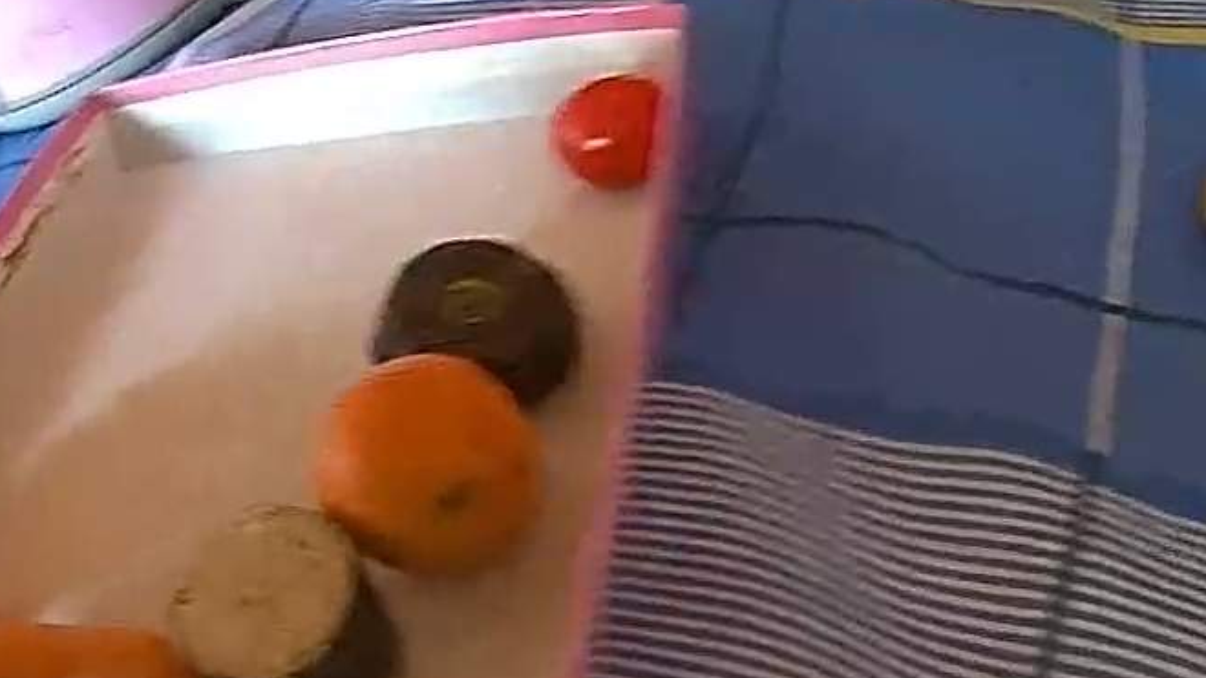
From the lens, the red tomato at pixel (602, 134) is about 24.8 centimetres away.
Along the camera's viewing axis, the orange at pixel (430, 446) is 18.6 centimetres out.
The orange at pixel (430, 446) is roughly 3.8 centimetres across.
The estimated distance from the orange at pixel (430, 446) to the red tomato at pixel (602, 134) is 10.3 centimetres.
